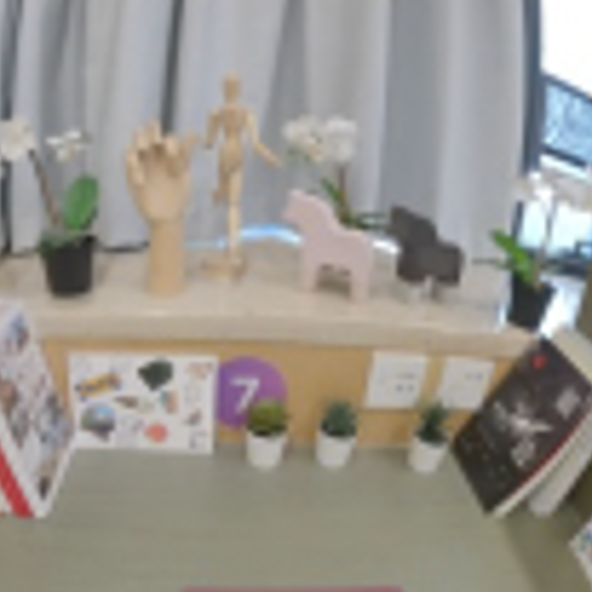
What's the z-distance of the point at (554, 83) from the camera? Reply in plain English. Looking through the camera, the point at (554, 83) is about 117 centimetres away.
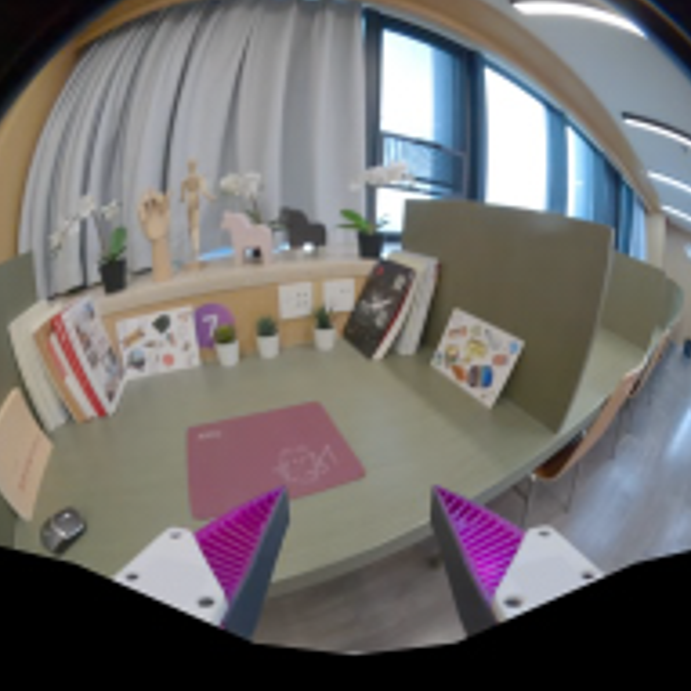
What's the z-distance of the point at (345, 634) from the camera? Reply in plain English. Looking through the camera, the point at (345, 634) is about 68 centimetres away.
